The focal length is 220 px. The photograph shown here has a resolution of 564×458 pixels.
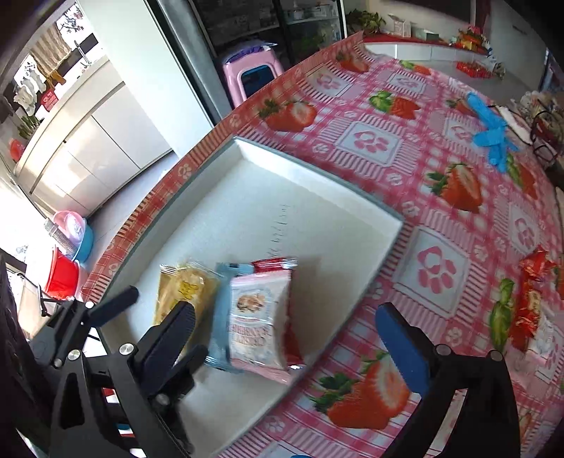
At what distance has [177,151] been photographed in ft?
3.159

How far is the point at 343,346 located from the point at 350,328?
0.64 inches

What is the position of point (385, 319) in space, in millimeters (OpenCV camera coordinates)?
(50, 39, 96)

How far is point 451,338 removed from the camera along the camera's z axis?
135mm

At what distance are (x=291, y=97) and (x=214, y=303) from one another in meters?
0.313

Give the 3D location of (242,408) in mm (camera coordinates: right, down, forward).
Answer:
(-35, 136, 139)

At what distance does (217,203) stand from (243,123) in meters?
0.121

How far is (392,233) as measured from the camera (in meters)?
0.170

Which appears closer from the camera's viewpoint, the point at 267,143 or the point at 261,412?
the point at 261,412

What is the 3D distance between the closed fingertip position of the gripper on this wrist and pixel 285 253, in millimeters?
62

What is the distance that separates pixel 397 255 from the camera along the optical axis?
0.580 ft

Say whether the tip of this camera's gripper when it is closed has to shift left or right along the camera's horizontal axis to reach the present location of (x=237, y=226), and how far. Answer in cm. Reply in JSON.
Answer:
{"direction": "left", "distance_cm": 4.6}

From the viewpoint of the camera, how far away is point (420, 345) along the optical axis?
2.69 inches

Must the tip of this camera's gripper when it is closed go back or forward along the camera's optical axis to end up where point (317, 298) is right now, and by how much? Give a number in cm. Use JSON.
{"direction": "forward", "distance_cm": 3.8}

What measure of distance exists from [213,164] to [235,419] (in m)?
0.255

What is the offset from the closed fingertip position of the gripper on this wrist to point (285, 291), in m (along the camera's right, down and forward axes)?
(-0.001, -0.004, 0.016)

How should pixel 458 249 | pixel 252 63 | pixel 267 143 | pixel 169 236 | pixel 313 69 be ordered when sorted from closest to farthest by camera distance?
pixel 458 249
pixel 169 236
pixel 267 143
pixel 313 69
pixel 252 63

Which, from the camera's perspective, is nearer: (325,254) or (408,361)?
(408,361)

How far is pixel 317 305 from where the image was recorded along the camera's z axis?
165mm

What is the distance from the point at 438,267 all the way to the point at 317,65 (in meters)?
0.398

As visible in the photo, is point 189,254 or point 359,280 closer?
point 359,280

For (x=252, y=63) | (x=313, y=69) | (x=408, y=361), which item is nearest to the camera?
(x=408, y=361)

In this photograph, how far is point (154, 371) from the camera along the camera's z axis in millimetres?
63

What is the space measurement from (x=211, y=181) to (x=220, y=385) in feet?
0.681

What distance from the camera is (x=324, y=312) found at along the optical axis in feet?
0.533

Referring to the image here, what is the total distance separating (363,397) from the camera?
0.432 feet

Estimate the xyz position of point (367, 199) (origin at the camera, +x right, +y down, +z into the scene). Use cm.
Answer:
(6.9, -3.6, 17.1)
